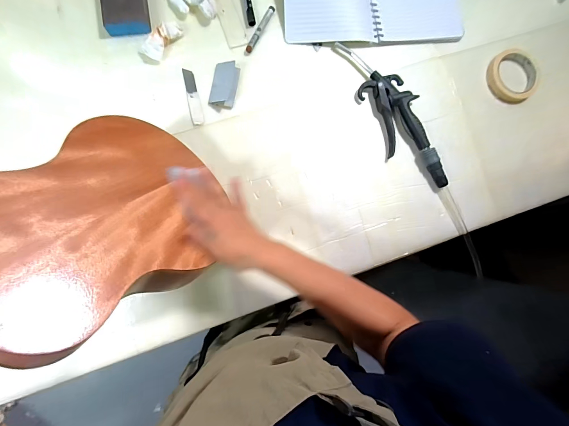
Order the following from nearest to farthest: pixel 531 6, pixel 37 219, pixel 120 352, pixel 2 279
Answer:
pixel 2 279
pixel 37 219
pixel 120 352
pixel 531 6

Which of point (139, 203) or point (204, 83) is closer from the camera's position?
point (139, 203)

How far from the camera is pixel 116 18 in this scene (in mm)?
483

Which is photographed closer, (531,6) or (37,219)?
(37,219)

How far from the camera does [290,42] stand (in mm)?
526

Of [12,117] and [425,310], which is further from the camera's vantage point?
[425,310]

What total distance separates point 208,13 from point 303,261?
1.494 feet

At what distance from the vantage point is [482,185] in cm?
53.8

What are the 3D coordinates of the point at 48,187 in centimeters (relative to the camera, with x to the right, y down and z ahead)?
(-23.0, -2.5, 28.4)

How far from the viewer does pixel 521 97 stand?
0.557 meters

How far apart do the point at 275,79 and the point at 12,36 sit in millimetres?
437

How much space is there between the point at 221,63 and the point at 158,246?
0.349 m

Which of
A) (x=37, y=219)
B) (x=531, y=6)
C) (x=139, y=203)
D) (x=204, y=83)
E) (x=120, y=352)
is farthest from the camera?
(x=531, y=6)

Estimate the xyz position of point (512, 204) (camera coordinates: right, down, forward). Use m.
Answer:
(0.425, -0.016, 0.541)

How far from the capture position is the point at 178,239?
0.345 metres

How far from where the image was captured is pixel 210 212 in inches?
15.04

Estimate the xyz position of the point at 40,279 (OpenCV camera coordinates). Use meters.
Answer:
(-0.208, 0.056, 0.248)

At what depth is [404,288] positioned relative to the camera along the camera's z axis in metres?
1.198

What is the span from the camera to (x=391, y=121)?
1.676 feet

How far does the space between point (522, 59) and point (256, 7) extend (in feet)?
1.716

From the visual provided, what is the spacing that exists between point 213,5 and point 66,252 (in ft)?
1.547

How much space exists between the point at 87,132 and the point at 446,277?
116.5 cm

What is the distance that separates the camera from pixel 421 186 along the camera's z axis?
530mm
